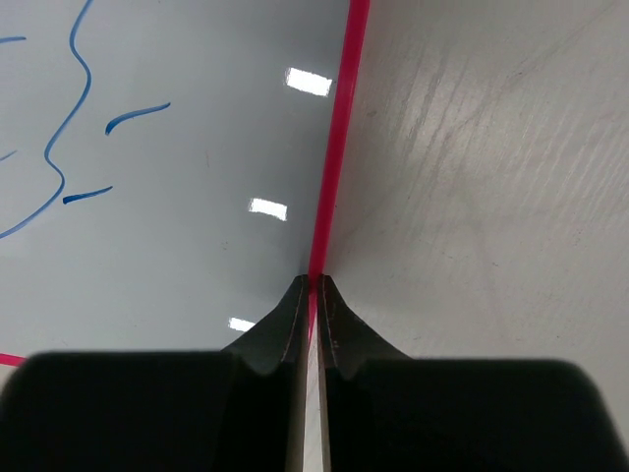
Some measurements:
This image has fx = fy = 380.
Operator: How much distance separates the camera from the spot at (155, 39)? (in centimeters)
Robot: About 12.5 centimeters.
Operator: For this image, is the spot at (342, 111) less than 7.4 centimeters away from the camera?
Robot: No.
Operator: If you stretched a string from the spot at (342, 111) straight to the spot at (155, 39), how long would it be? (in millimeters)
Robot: About 66 millimeters.
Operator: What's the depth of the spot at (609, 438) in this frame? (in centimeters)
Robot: About 3.0 centimeters.
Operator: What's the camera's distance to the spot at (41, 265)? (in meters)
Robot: About 0.166 meters.
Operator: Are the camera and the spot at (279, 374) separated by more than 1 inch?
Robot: Yes.
